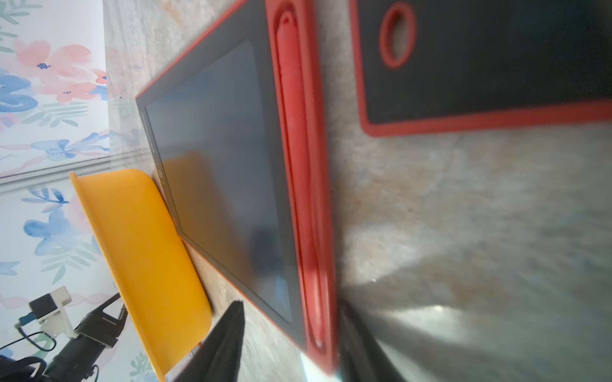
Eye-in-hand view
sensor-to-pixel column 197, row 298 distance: 25.4 cm
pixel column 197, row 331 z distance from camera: 24.3 cm
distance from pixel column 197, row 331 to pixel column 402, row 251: 26.5 cm
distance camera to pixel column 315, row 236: 8.0 cm
